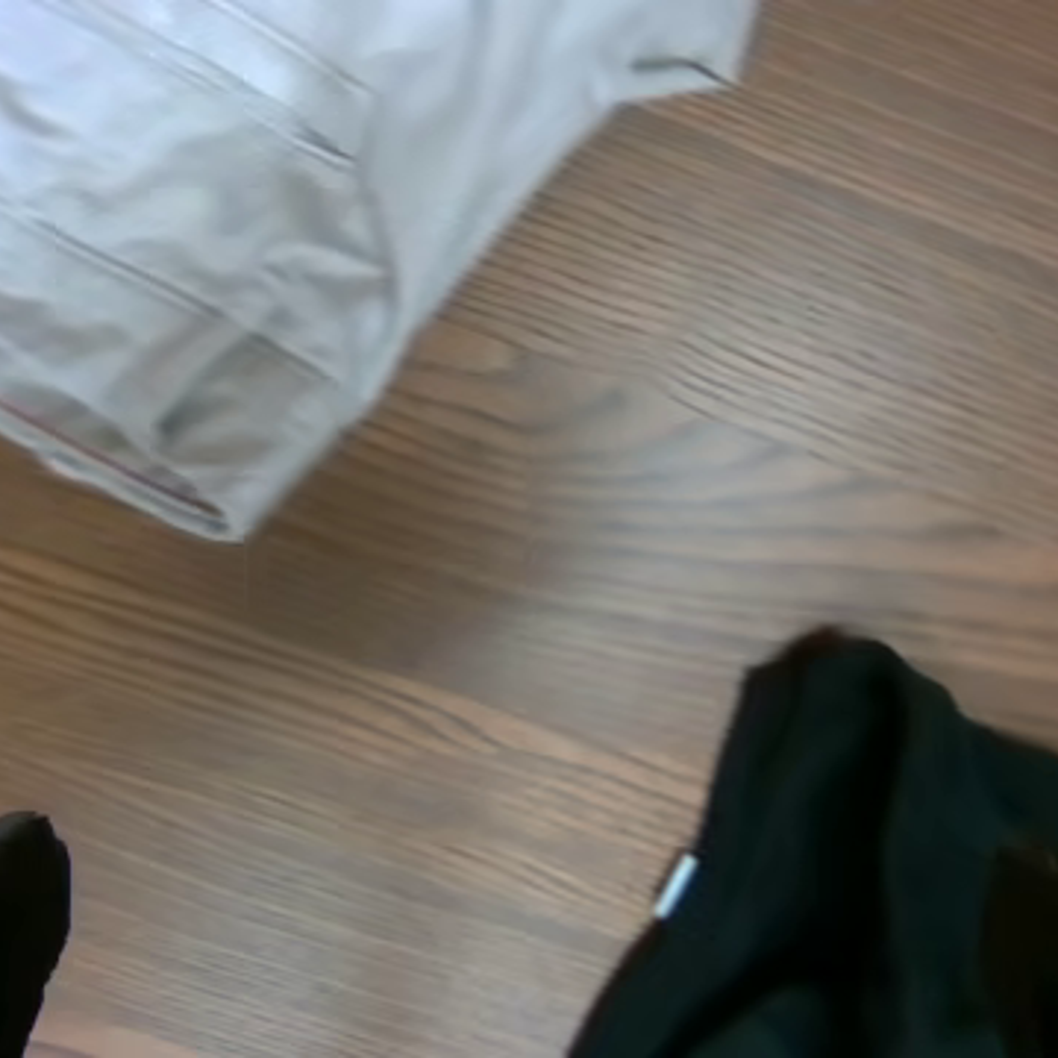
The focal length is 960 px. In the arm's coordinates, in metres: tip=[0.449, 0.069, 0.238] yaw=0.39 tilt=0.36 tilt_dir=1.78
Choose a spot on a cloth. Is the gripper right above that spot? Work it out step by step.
Cloth: at (110, 210)
Spot straight below the gripper: (480, 552)
Offset right in the picture ≈ -0.096 m
Offset up in the picture ≈ 0.099 m
Picture right, in the arm's axes = (cos(yaw), sin(yaw)) = (cos(0.39), sin(0.39)) = (0.925, 0.380)
Picture up, in the arm's axes = (-sin(yaw), cos(yaw)) = (-0.380, 0.925)
Move = offset right · picture right + offset up · picture up = -0.096 · (0.925, 0.380) + 0.099 · (-0.380, 0.925) = (-0.126, 0.055) m
New position = tip + move = (0.449, 0.069) + (-0.126, 0.055) = (0.323, 0.124) m
Length of the move = √((-0.126)² + 0.055²) = 0.137 m
Lined up (within 0.02 m)? 0.137 ≥ 0.02, so no
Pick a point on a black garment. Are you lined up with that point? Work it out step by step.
Black garment: at (915, 865)
Spot straight below the gripper: (480, 552)
Offset right in the picture ≈ 0.154 m
Offset up in the picture ≈ -0.109 m
Picture right, in the arm's axes = (cos(yaw), sin(yaw)) = (cos(0.39), sin(0.39)) = (0.925, 0.380)
Picture up, in the arm's axes = (-sin(yaw), cos(yaw)) = (-0.380, 0.925)
Move = offset right · picture right + offset up · picture up = 0.154 · (0.925, 0.380) + (-0.109) · (-0.380, 0.925) = (0.184, -0.042) m
New position = tip + move = (0.449, 0.069) + (0.184, -0.042) = (0.633, 0.027) m
Length of the move = √(0.184² + (-0.042)²) = 0.189 m
Lined up (within 0.02 m)? 0.189 ≥ 0.02, so no
